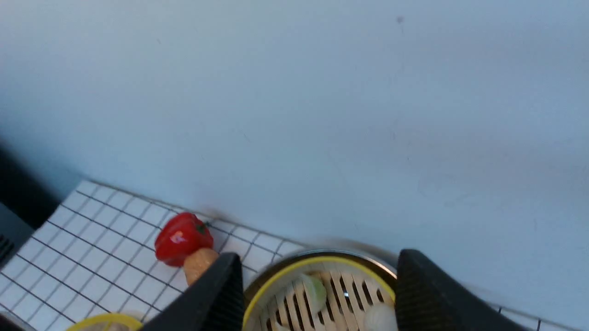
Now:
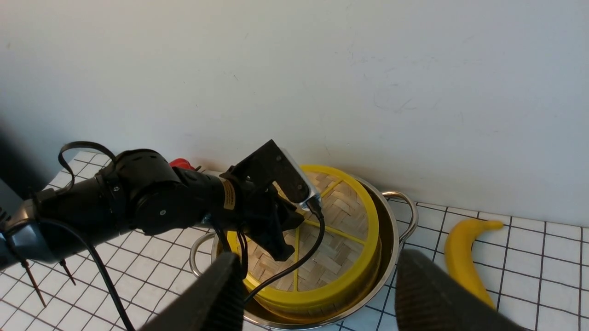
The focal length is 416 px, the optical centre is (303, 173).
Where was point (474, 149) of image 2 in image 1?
[550, 266]
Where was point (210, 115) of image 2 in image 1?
[228, 176]
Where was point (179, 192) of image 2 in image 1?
moved
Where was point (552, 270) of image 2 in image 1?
out of view
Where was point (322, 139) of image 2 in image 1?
[355, 221]
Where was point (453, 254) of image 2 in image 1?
out of view
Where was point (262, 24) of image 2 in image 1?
[289, 99]
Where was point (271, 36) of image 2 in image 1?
[299, 112]
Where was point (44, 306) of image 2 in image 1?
out of view
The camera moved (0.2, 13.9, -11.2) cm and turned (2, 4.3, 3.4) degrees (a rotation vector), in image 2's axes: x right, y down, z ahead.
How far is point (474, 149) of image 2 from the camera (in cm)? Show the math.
Same point in image 1: (550, 266)
Lens distortion: small
Corrected for the turn = (550, 266) rotated by (-2, -4.3, -3.4) degrees = (516, 264)
Shift in y = 264 − 149 = 115 px
Pixels from centre = 264 − 173 = 91 px
Depth = (focal length × move down − pixels from centre × move ahead) ÷ shift = (416 × 13.9 − 91 × (-11.2)) ÷ 115 = (5782.4 − (-1019.2)) ÷ 115 = 6801.6 ÷ 115 = 59.1 cm
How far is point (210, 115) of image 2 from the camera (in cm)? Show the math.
Same point in image 1: (228, 176)
Lens distortion: small
Corrected for the turn = (228, 176) rotated by (-2, -4.3, -3.4) degrees = (196, 196)
Shift in y = 196 − 115 = 81 px
Pixels from centre = 196 − 173 = 23 px
Depth = (focal length × move down − pixels from centre × move ahead) ÷ shift = (416 × 13.9 − 23 × (-11.2)) ÷ 81 = (5782.4 − (-257.6)) ÷ 81 = 6040 ÷ 81 = 74.6 cm
